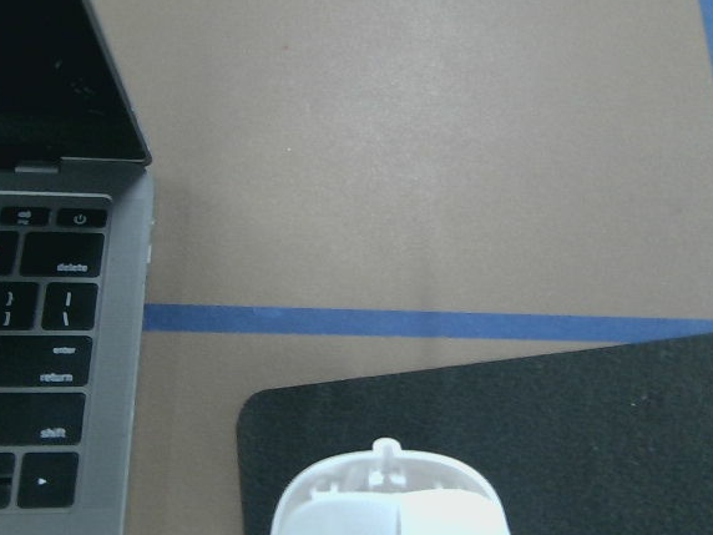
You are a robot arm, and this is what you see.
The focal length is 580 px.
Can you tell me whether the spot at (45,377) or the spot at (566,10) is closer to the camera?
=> The spot at (45,377)
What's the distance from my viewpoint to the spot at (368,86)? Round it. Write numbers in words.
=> Twenty-five centimetres
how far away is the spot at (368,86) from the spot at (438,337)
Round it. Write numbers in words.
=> Eleven centimetres
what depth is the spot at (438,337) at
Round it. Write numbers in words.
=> Twenty-two centimetres
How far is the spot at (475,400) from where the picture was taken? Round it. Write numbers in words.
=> Twenty-one centimetres
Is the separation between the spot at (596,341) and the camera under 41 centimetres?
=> Yes
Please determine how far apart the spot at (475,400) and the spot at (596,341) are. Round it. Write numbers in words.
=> Six centimetres
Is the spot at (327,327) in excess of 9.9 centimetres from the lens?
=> Yes
